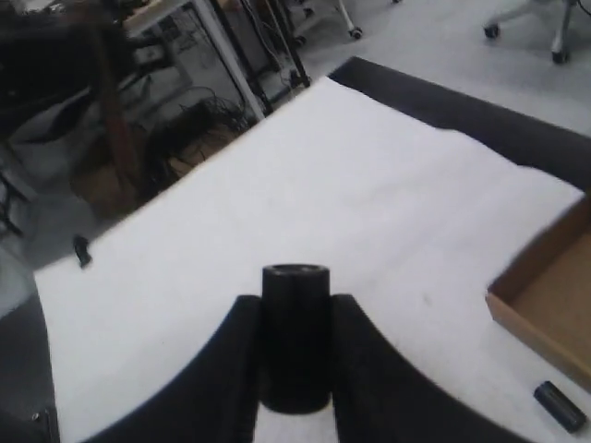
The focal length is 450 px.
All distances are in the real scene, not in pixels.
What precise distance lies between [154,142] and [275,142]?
4.616ft

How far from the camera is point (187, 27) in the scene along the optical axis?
3.210 meters

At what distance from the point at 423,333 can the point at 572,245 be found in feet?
0.531

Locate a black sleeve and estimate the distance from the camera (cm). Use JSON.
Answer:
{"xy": [296, 338], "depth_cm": 10.5}

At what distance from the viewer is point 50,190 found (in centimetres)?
257.5

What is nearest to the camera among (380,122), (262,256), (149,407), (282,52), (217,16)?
(149,407)

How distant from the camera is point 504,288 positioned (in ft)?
1.328

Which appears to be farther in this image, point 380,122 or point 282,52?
point 282,52

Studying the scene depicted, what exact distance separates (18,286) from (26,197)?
0.738 m

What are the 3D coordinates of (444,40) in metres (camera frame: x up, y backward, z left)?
(0.716, -2.039, -0.662)

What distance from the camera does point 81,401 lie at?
0.535m

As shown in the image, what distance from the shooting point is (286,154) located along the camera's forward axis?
714mm

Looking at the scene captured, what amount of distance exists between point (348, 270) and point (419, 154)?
7.61 inches

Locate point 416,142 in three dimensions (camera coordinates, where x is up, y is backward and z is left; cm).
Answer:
(7.8, -61.4, -16.3)

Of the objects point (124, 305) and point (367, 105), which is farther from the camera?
point (367, 105)

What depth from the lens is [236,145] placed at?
2.595 ft

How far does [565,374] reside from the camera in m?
0.361

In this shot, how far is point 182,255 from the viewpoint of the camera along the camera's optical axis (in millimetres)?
645

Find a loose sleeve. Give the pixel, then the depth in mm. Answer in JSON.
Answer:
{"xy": [560, 406], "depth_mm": 336}
